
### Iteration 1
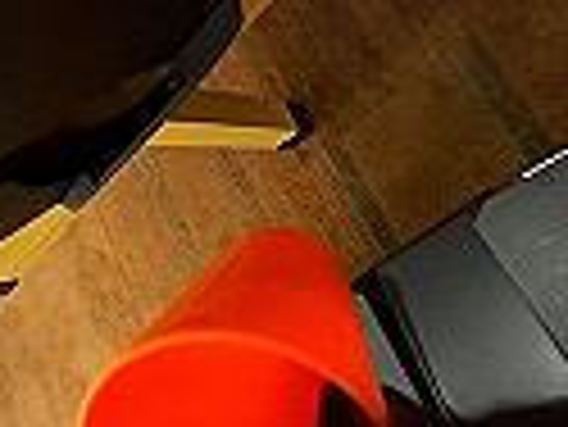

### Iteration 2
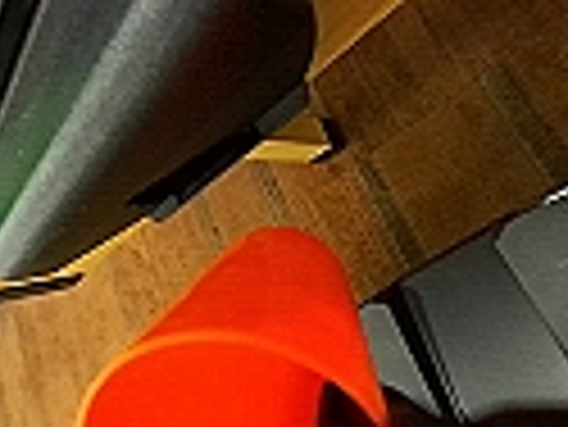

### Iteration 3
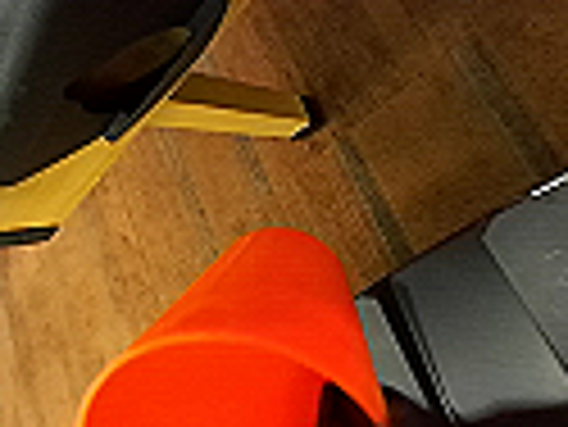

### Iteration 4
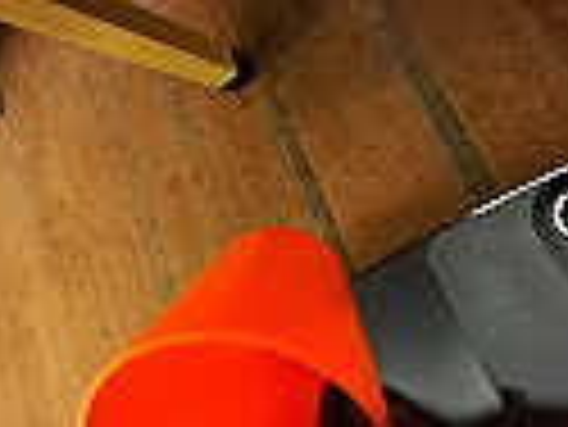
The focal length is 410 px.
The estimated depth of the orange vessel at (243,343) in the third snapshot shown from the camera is 0.11m.
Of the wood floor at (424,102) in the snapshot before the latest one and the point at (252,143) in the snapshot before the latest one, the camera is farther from the point at (252,143) in the snapshot before the latest one.
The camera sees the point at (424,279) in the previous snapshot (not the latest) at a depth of 0.61m.
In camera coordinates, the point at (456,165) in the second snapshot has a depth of 0.82m.
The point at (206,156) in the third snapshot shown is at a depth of 1.31m.
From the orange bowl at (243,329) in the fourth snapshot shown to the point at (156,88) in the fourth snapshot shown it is 1.33m.
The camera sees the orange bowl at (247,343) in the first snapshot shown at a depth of 0.10m.
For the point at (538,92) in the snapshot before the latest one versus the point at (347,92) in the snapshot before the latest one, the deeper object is the point at (347,92) in the snapshot before the latest one.
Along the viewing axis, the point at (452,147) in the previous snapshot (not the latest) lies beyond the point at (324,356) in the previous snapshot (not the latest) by 0.70m.
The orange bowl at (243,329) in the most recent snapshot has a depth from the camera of 0.11m.
